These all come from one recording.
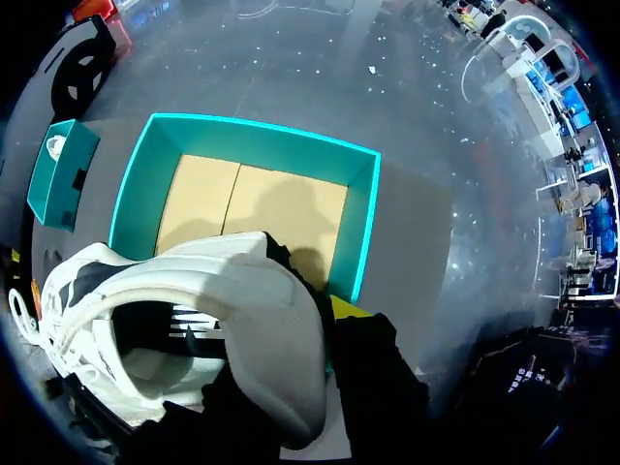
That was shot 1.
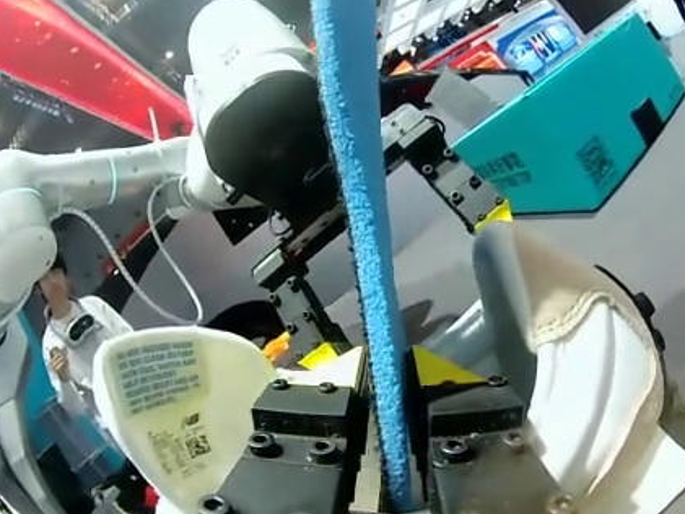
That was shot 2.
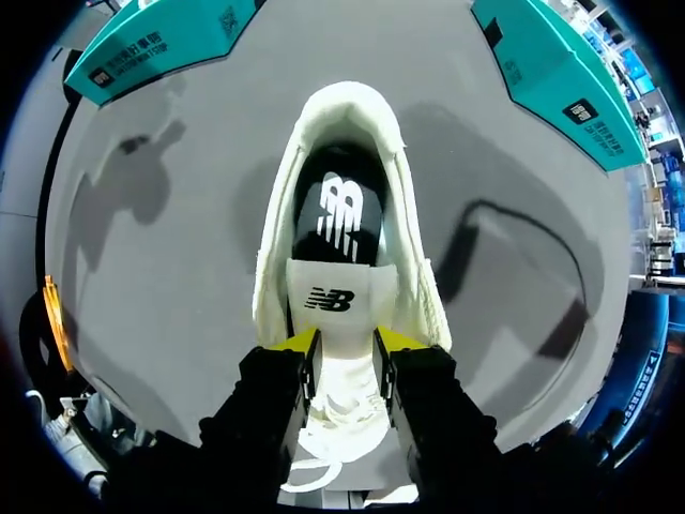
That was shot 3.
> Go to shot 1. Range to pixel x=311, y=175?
36.9 centimetres.
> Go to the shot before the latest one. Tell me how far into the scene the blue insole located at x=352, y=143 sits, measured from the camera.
7.7 centimetres.
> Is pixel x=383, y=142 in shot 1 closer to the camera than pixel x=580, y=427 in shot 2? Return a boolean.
False
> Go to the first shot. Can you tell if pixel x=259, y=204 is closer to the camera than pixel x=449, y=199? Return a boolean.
True
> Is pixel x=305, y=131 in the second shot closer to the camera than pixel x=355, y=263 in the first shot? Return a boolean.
True
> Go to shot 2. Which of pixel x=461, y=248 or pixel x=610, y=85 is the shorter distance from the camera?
Pixel x=610, y=85.
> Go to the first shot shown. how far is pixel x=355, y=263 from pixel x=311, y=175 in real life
19.0 centimetres.
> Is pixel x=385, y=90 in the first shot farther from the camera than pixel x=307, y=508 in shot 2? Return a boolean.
True
